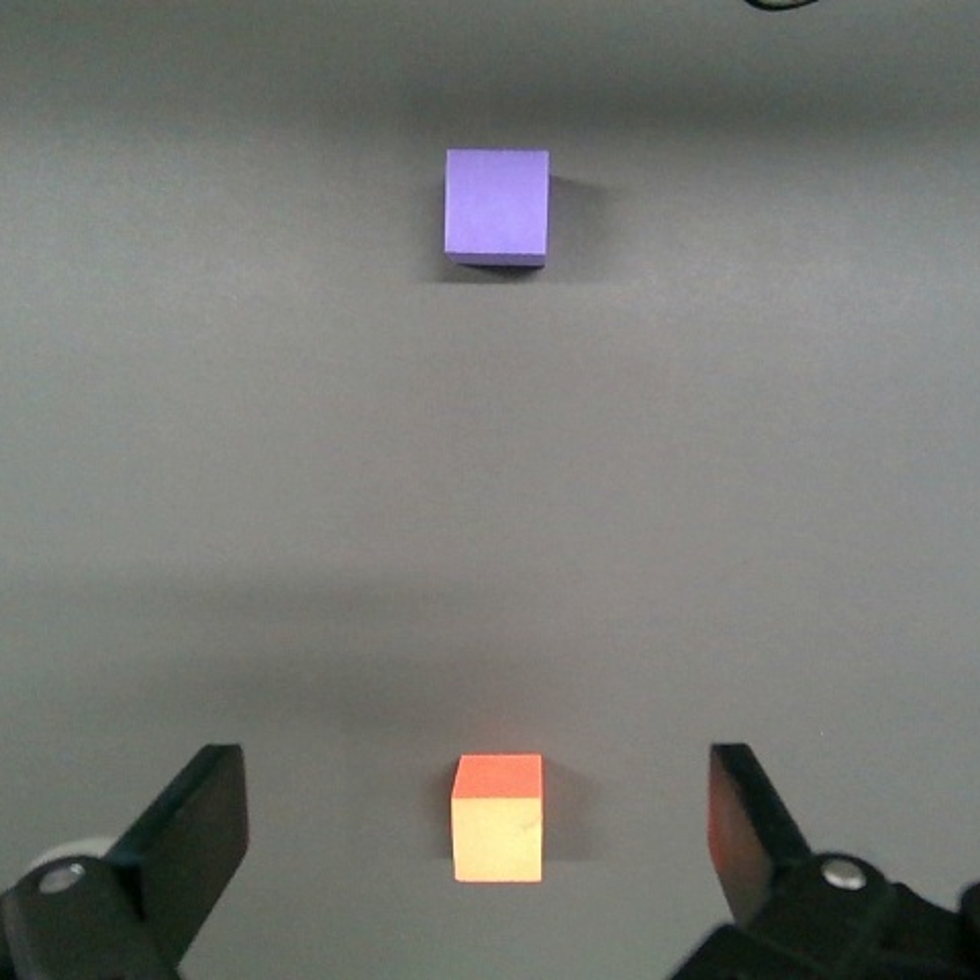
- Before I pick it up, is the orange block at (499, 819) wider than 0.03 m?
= yep
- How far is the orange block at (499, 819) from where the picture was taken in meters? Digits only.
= 0.535
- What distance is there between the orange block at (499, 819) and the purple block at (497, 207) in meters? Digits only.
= 0.398
